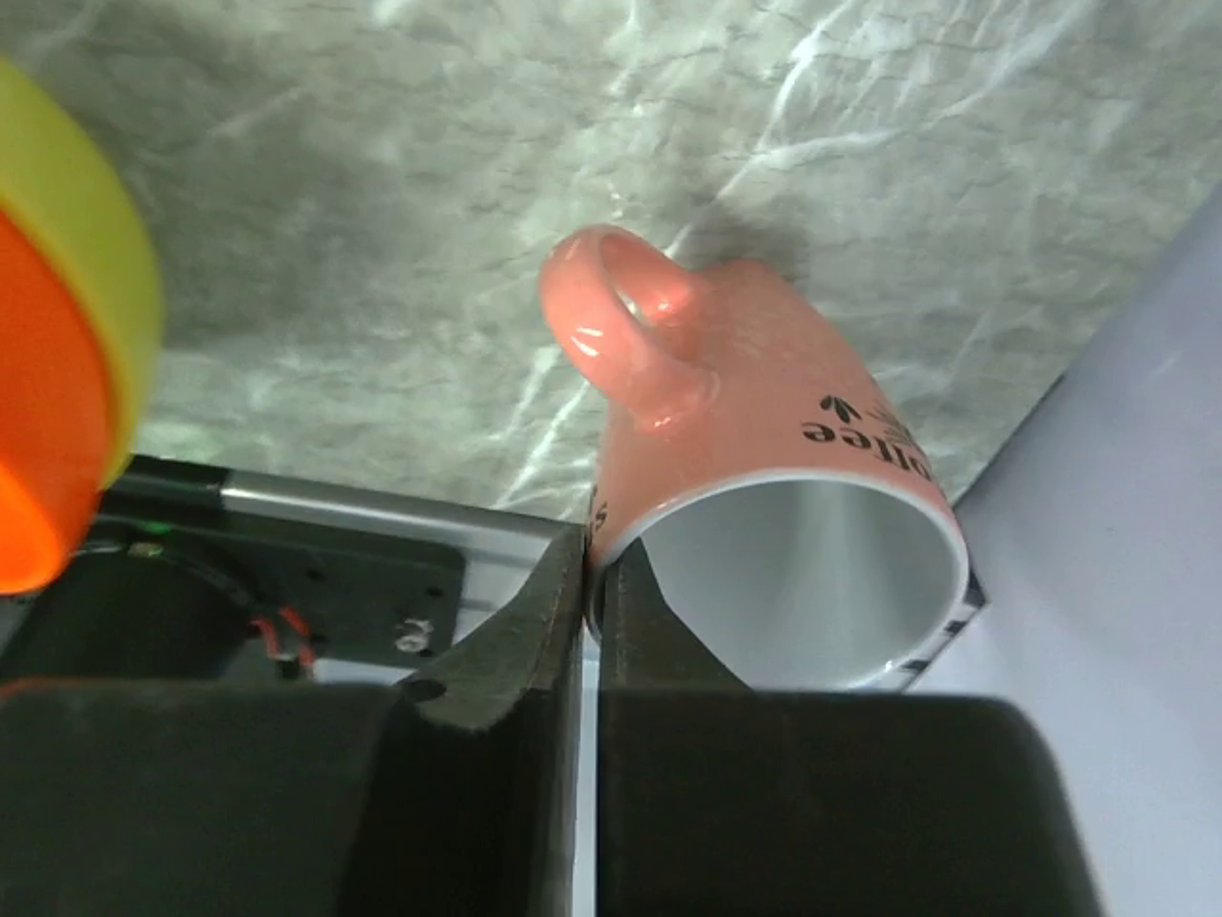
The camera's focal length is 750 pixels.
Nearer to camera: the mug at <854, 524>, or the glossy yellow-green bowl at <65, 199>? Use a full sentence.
Between the glossy yellow-green bowl at <65, 199> and the mug at <854, 524>, the nearer to the camera turns out to be the glossy yellow-green bowl.

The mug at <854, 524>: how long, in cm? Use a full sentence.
The overall length of the mug at <854, 524> works out to 10.3 cm.

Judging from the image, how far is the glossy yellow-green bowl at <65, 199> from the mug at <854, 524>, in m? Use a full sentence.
distance from the glossy yellow-green bowl at <65, 199> to the mug at <854, 524> is roughly 0.156 m

